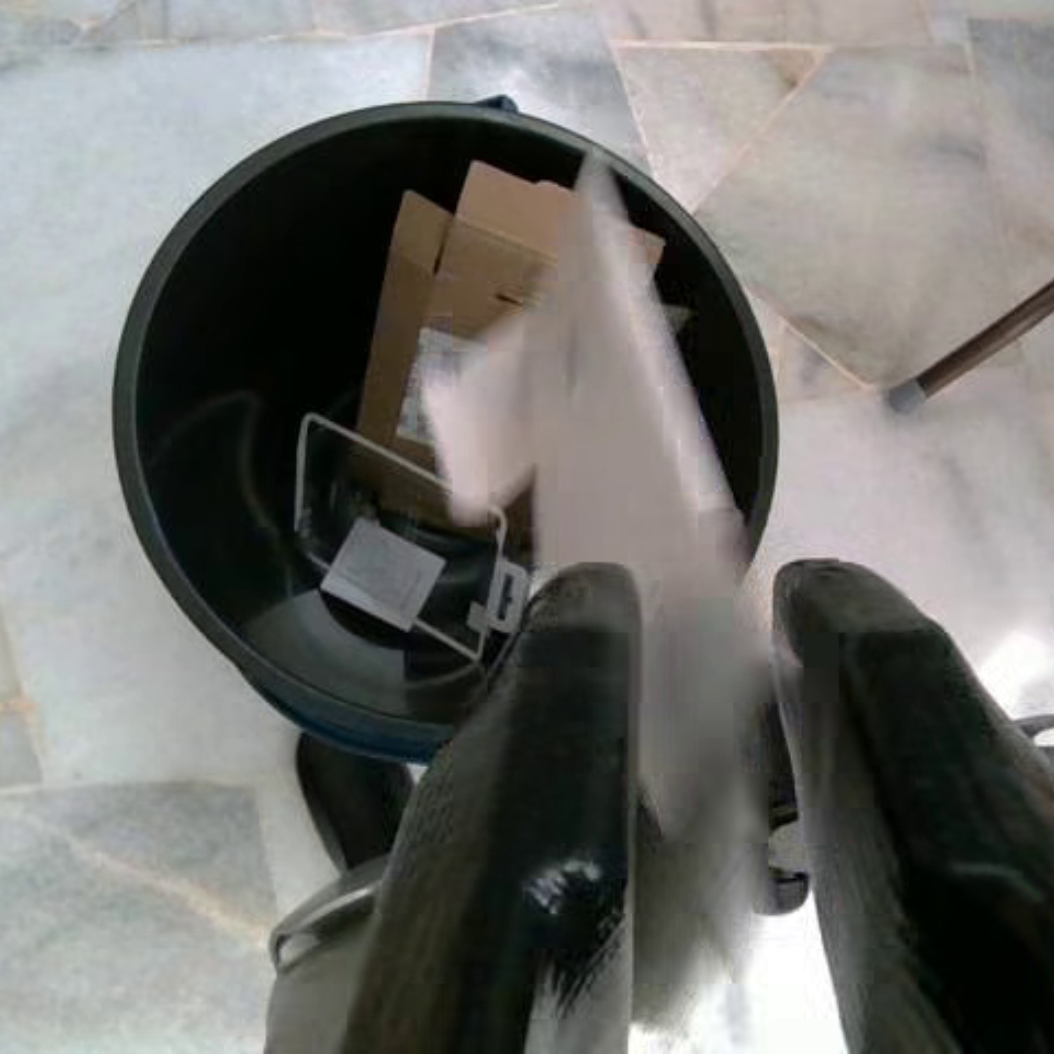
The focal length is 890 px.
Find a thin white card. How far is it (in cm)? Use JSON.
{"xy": [380, 572], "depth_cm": 62.2}
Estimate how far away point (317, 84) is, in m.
0.682
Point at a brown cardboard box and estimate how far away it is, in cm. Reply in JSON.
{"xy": [464, 268], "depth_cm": 45.3}
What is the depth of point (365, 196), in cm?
45.6
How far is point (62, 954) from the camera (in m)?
0.577
